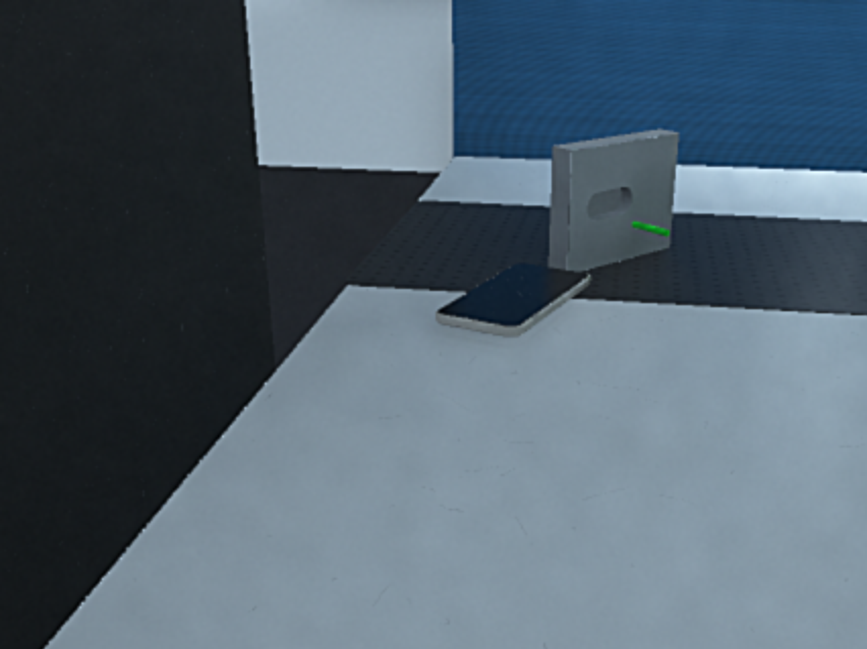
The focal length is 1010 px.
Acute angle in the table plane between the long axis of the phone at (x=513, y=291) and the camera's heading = 30 degrees
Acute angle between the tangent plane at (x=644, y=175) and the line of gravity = 0 degrees
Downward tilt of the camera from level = 21 degrees
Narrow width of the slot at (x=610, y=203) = 1.0 inches
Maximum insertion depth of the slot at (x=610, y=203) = 0.5 inches
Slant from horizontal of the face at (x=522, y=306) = 0 degrees
